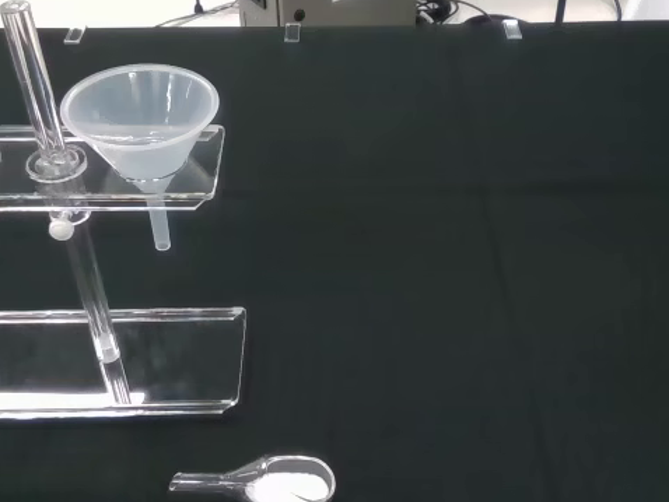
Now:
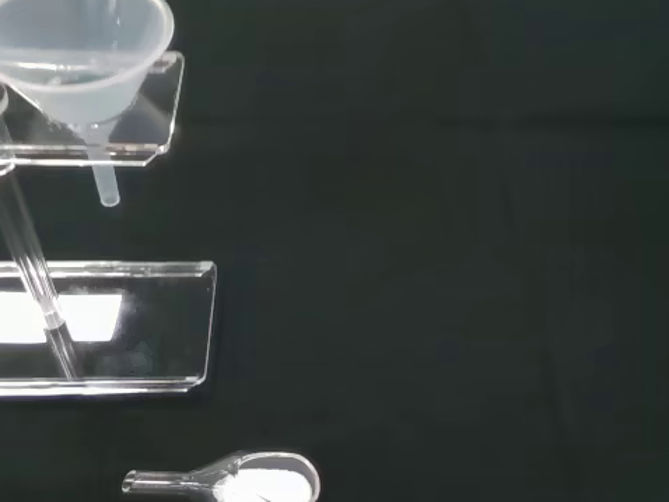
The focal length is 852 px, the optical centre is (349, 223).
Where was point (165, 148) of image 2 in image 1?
[211, 196]
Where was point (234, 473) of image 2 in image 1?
[262, 474]
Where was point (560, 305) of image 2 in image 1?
[544, 340]
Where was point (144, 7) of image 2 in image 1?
[196, 89]
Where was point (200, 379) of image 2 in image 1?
[234, 402]
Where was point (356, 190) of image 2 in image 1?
[366, 248]
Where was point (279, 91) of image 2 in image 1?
[299, 167]
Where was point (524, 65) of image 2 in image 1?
[513, 142]
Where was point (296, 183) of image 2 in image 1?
[314, 242]
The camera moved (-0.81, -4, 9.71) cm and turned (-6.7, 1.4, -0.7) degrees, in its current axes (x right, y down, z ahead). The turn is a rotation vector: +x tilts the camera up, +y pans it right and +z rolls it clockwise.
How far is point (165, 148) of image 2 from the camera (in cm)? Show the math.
Match in image 1: (211, 196)
Lens distortion: small
Corrected for the turn = (211, 196) rotated by (6.7, -1.4, 0.7) degrees = (189, 93)
Shift in y = 93 - 148 = -55 px
Pixels from centre = 93 - 223 = -130 px
Depth = (focal length * move down - pixels from centre * move ahead) / shift = (852 * (-4) - (-130) * 9.71) / (-55) = (-3408 - (-1262.3)) / (-55) = -2145.7 / (-55) = 39.0 cm
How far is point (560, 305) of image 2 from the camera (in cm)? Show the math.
Match in image 1: (544, 340)
Lens distortion: small
Corrected for the turn = (544, 340) rotated by (6.7, -1.4, 0.7) degrees = (520, 242)
Shift in y = 242 - 305 = -63 px
Pixels from centre = 242 - 223 = 19 px
Depth = (focal length * move down - pixels from centre * move ahead) / shift = (852 * (-4) - 19 * 9.71) / (-63) = (-3408 - 184.49) / (-63) = -3592.49 / (-63) = 57.0 cm
